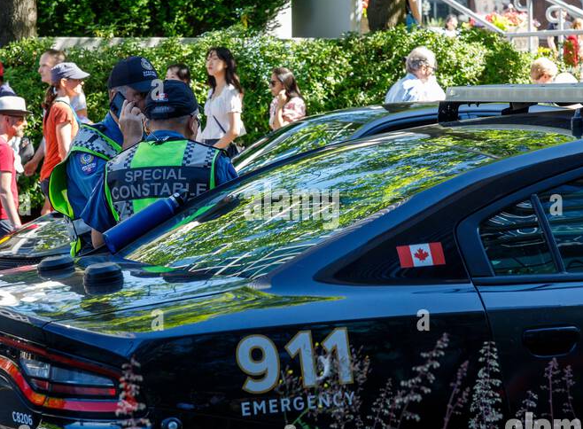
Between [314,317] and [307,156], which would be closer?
[314,317]

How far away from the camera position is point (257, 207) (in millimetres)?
4975

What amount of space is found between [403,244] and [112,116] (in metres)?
4.50

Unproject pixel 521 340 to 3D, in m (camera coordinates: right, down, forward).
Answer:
(0.68, 0.38, 4.21)

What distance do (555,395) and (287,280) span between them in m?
0.87

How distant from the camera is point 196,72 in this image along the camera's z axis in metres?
14.9

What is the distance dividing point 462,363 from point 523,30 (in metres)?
19.3

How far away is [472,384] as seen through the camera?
164 inches

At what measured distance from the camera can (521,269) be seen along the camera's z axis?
4345mm

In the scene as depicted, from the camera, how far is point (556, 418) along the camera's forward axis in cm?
423

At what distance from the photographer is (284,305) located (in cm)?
406

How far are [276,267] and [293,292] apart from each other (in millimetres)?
168

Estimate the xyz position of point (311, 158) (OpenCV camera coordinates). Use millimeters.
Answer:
(74, -209, 5291)

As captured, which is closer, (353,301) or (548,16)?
(353,301)

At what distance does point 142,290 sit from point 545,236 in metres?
1.26

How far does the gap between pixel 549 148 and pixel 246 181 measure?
1.28 metres

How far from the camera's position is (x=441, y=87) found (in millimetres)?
14878

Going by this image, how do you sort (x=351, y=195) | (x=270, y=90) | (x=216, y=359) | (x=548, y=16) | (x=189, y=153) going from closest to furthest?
(x=216, y=359)
(x=351, y=195)
(x=189, y=153)
(x=270, y=90)
(x=548, y=16)

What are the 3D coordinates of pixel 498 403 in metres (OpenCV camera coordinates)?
(0.61, 0.55, 4.15)

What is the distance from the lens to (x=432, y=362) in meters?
4.07

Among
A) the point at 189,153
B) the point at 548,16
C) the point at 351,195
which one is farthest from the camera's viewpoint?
the point at 548,16

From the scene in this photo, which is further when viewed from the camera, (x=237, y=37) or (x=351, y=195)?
(x=237, y=37)

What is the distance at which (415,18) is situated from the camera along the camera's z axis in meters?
17.0
